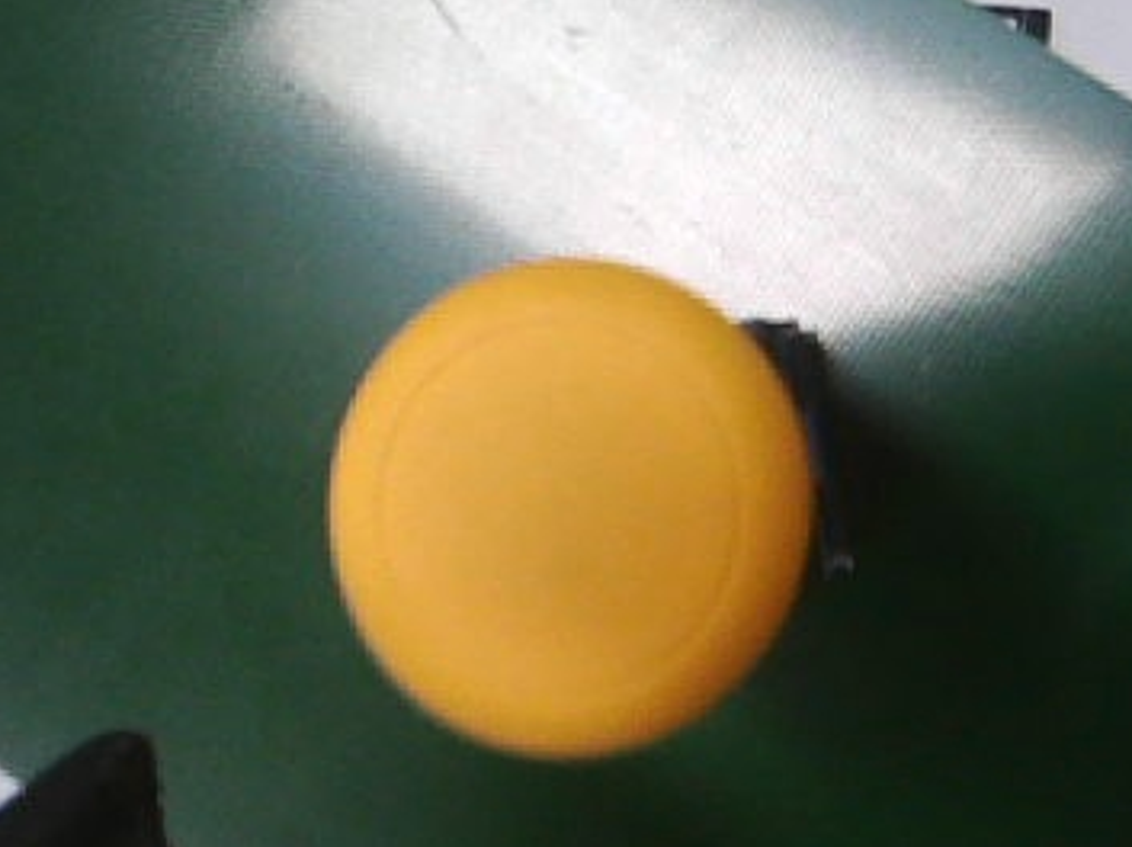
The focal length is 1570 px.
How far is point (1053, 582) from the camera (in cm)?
19.0
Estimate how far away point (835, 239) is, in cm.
19.3
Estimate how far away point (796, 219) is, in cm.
19.3
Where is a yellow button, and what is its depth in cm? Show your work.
Location: (572, 482)
Endpoints: (572, 261), (572, 755)
Apparent size = 755 - 261 = 494 px
Actual size ~ 3.3 cm
Depth = focal length * actual size / apparent size = 1570 * 3.3 / 494 = 10.5 cm
